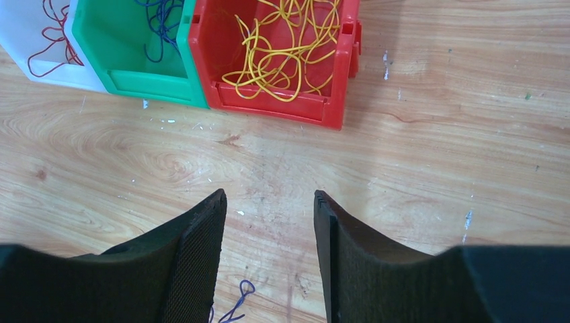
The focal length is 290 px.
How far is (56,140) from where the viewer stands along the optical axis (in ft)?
1.169

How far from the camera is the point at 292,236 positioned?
26.1 centimetres

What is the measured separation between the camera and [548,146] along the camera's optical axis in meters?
0.212

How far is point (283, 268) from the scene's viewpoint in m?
0.261

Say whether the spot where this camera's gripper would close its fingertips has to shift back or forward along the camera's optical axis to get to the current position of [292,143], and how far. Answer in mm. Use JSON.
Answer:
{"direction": "forward", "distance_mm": 119}

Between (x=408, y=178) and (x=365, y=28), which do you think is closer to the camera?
(x=408, y=178)

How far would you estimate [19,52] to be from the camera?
31.0 centimetres

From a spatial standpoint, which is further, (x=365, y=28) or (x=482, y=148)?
(x=365, y=28)

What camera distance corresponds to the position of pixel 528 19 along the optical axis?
0.222m

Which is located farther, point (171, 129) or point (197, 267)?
point (171, 129)

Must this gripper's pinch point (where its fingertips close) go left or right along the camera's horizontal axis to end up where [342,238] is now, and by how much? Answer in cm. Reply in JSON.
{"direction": "right", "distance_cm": 2.3}

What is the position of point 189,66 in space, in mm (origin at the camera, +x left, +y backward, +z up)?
(75, -235, 76)

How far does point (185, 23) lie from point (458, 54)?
0.219 m

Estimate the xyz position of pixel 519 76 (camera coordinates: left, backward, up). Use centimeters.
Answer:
(-18.3, -22.1, 6.4)

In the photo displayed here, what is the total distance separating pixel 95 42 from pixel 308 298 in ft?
0.986

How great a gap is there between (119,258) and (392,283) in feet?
0.178

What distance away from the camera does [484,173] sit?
0.222m

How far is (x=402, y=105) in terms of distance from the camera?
243 mm

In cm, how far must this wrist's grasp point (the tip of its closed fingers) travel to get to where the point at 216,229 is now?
3.7

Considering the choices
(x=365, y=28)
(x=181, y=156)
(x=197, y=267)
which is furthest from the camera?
(x=181, y=156)

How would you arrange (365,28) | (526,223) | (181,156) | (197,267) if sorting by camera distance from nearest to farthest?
(197,267)
(526,223)
(365,28)
(181,156)

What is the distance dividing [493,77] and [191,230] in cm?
25.3

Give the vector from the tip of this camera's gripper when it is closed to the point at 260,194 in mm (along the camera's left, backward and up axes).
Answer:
(15, -124, -13)

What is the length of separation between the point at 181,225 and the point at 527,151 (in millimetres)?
250

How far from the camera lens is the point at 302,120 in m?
0.233

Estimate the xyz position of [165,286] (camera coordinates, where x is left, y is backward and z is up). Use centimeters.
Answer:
(2.8, -6.8, -3.0)

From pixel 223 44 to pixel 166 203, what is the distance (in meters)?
0.171
